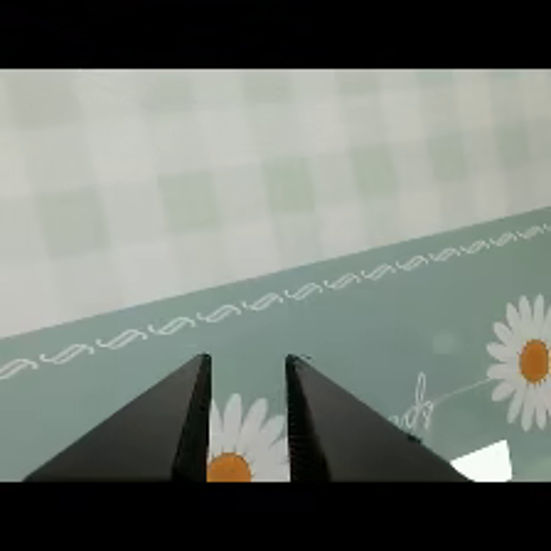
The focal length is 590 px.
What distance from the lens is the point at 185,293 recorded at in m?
0.40

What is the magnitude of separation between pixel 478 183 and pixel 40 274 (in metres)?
0.37

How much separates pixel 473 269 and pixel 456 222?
0.145ft

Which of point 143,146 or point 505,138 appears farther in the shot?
point 505,138

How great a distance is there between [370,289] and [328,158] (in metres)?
0.11

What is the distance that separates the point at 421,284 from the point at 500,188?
0.404ft

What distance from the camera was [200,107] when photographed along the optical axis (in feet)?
1.32

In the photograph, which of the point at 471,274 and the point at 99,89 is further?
the point at 471,274

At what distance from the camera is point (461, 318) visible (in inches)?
19.84

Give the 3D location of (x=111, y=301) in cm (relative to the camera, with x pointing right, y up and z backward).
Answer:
(-9.2, -1.0, -37.8)

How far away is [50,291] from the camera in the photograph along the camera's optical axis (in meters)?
0.36

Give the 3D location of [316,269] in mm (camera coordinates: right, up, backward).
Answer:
(45, 12, -443)

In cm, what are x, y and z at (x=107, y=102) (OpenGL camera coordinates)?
(-9.5, 11.7, -37.6)

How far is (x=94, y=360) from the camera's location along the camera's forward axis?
1.227ft

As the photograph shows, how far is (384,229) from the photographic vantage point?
1.542ft

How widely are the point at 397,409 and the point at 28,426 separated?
0.911ft

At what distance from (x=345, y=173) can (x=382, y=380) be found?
165 millimetres

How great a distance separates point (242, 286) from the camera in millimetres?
417

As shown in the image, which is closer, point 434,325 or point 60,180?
point 60,180

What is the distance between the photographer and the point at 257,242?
42.2 centimetres

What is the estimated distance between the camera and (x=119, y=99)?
379 millimetres
